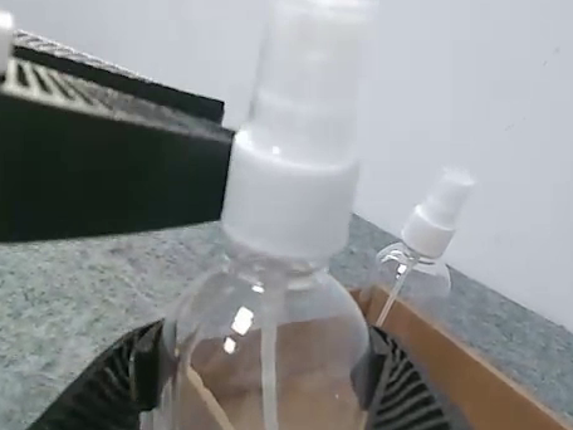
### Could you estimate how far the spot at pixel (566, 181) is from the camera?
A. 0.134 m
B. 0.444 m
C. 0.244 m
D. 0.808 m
B.

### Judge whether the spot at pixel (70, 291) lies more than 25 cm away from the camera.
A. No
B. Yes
B.

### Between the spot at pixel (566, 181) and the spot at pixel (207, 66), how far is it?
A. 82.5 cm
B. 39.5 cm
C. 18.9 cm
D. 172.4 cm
B.

